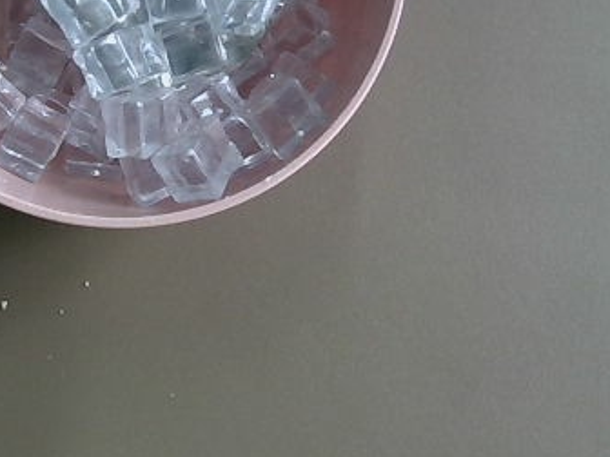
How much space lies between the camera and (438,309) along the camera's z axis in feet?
1.258

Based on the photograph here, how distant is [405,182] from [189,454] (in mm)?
154

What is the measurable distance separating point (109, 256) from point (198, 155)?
0.325ft

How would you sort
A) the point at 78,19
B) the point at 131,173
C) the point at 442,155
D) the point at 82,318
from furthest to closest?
the point at 442,155 > the point at 82,318 > the point at 131,173 > the point at 78,19

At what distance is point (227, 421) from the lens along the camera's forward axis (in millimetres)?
368

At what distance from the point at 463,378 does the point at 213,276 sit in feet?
0.393

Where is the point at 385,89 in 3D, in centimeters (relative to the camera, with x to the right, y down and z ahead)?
(3.7, -6.4, 38.7)

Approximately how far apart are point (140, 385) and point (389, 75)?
0.587ft

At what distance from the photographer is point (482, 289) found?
1.269ft

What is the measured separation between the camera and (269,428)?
1.216 feet

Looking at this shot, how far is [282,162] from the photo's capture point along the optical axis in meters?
0.292

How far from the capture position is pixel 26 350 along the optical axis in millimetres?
359

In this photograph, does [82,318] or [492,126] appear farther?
[492,126]

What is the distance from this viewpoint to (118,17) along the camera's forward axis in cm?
28.7

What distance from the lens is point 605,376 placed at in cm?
39.1

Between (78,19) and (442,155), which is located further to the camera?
(442,155)

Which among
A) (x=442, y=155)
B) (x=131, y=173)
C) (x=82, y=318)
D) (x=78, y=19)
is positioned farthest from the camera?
(x=442, y=155)

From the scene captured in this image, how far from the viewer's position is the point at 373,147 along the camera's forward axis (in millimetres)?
385

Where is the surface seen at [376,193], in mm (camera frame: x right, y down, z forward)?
(32, -16, 383)

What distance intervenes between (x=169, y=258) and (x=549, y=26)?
8.08 inches

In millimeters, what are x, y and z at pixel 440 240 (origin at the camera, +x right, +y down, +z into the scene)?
(60, 5, 386)

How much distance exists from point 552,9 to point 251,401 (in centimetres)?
22.7

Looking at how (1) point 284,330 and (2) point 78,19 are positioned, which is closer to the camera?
(2) point 78,19
